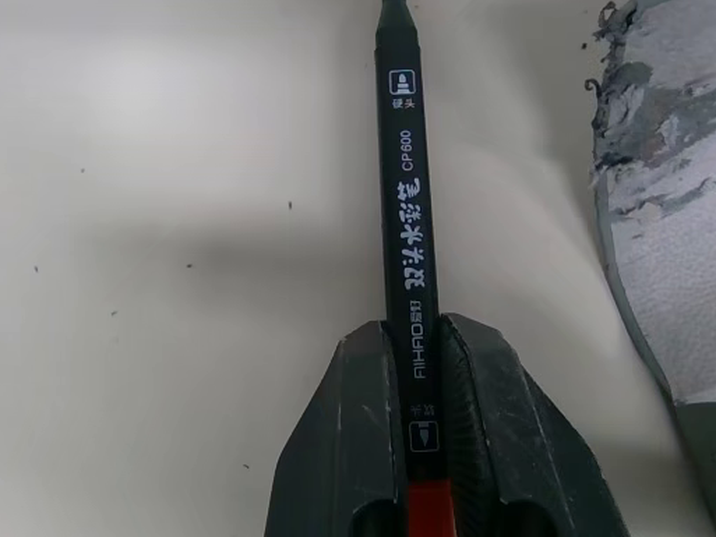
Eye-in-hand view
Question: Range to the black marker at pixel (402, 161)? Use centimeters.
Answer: Its depth is about 9.8 cm.

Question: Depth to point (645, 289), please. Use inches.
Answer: Somewhere near 3.9 in.

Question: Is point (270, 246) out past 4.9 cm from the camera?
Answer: Yep

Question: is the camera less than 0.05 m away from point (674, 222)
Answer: Nope

